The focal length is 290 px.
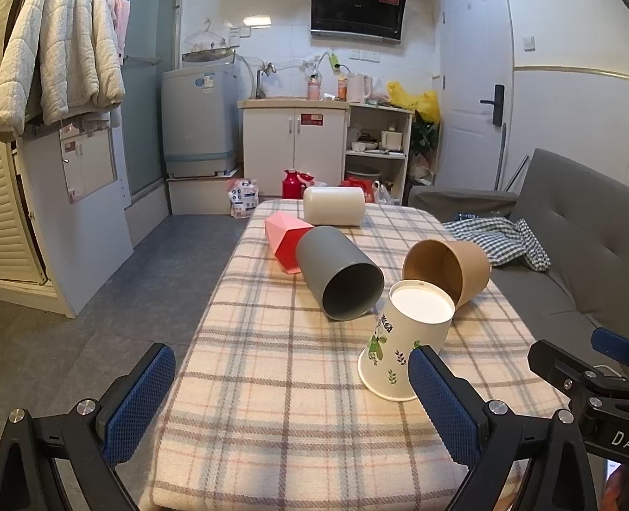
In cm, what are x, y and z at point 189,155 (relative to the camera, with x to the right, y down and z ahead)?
(-84.7, -70.0, 174.6)

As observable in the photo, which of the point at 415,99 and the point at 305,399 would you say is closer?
the point at 305,399

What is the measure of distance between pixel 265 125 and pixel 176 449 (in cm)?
193.8

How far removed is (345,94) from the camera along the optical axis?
6.173 ft

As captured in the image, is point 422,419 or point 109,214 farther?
point 109,214

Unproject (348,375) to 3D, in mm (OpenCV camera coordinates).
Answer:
(31, 103, 231)

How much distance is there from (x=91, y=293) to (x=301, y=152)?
1551 millimetres

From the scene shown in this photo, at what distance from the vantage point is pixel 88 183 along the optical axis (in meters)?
0.957

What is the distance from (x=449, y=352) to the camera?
0.255 meters

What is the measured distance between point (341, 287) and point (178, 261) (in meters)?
1.252

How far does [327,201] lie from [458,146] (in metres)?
1.759

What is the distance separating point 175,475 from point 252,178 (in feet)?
6.480

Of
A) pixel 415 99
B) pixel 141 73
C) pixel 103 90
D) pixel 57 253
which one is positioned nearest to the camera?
pixel 103 90

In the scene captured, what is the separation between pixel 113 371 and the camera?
2.321ft

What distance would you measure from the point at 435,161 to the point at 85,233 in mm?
2424

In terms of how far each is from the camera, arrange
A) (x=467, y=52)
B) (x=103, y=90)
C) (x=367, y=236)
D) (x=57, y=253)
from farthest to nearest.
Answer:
(x=467, y=52) → (x=57, y=253) → (x=103, y=90) → (x=367, y=236)

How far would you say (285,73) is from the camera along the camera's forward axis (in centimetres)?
193.5

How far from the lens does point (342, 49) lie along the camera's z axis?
1856mm

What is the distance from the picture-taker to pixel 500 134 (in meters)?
1.260

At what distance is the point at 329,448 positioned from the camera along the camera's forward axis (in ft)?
0.553

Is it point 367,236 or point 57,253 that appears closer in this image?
point 367,236

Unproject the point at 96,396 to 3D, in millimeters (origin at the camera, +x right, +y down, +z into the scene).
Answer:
(-658, 432, 602)

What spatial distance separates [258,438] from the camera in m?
0.171
